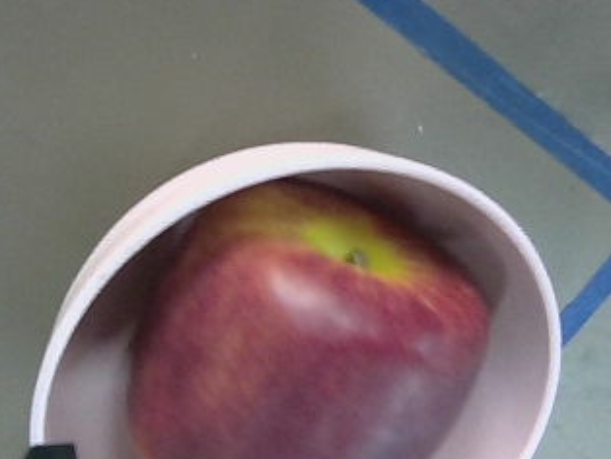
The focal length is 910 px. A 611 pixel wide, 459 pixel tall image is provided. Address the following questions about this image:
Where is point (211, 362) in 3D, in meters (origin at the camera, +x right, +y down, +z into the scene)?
(-0.018, 0.025, 0.172)

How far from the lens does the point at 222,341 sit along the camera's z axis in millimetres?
171

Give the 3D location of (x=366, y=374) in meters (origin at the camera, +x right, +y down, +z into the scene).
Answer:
(0.012, 0.028, 0.176)

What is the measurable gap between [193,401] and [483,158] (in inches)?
4.49

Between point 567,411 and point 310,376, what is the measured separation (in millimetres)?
151

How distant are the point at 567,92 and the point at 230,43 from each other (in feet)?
0.308

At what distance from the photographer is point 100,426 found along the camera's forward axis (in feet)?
0.665

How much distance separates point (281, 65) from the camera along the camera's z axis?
22.1 centimetres

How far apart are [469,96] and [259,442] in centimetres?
11.2

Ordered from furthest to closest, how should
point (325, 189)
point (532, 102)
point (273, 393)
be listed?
1. point (532, 102)
2. point (325, 189)
3. point (273, 393)

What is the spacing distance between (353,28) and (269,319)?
87 millimetres

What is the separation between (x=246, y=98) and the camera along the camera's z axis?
22.2 cm

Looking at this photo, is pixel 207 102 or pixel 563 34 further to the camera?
pixel 563 34

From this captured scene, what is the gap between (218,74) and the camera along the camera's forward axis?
21.8cm

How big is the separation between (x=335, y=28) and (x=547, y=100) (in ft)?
0.211

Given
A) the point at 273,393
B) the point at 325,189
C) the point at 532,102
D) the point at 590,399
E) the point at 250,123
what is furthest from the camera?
the point at 590,399

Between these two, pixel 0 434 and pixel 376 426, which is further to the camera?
pixel 0 434

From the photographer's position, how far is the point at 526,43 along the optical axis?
23.8 cm

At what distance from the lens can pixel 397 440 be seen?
0.188m

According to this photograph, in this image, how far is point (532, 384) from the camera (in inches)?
8.48

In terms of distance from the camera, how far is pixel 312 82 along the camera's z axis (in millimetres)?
226

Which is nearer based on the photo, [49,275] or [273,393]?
[273,393]

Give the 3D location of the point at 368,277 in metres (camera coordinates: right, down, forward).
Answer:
(0.012, 0.009, 0.181)
